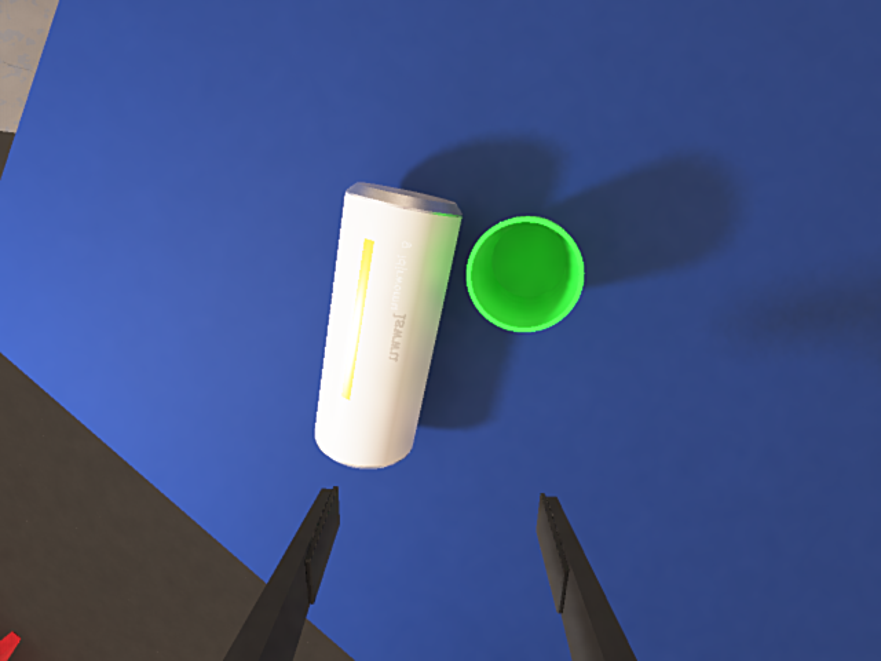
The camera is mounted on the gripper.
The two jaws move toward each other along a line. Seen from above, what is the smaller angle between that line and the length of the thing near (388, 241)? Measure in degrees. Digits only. 80
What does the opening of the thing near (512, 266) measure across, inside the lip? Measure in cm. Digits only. 4.2
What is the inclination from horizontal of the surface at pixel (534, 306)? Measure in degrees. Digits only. 84
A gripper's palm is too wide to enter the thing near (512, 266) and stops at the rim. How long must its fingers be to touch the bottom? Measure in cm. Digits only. 4.5
